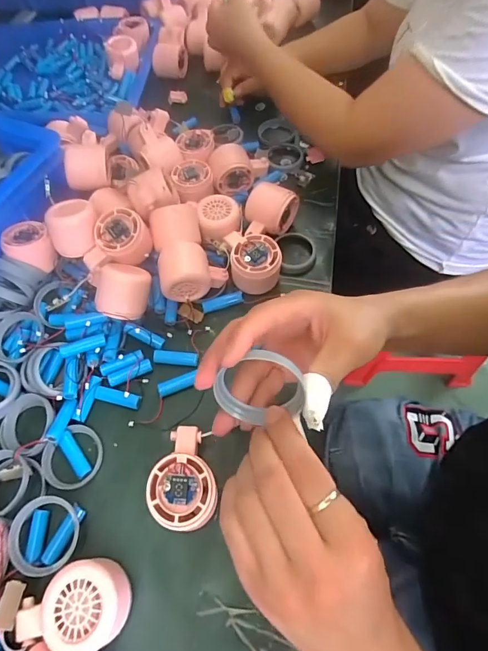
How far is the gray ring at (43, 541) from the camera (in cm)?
34.6
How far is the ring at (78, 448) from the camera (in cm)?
39.4
